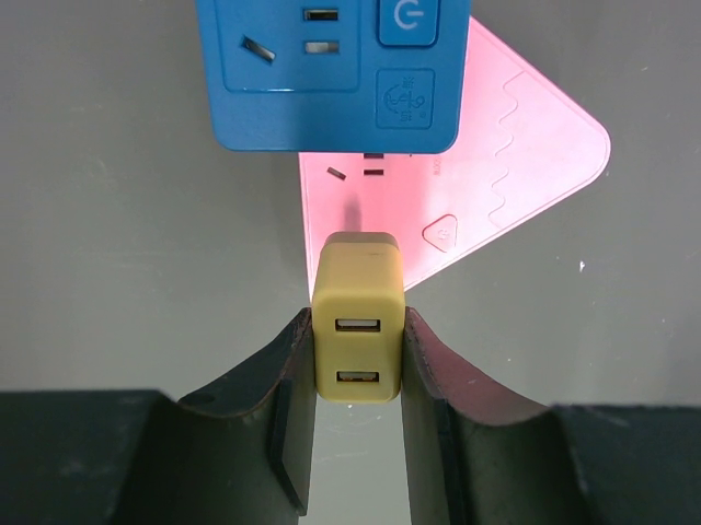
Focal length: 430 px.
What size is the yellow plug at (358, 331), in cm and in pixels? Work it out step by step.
Physical size ~ 5.3 cm
Edges: (358, 233), (358, 401)
Size in the image = 401 - 233 = 168 px
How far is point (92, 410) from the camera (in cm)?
3.3
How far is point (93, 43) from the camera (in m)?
0.161
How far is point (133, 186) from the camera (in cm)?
18.6
